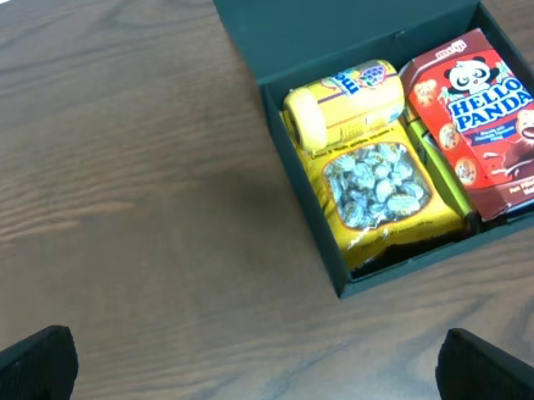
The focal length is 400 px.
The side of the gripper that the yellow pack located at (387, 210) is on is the right.
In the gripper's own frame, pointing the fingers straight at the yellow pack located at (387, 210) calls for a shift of 0.111 m right and 0.073 m down.
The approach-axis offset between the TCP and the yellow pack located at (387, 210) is 0.224 m.
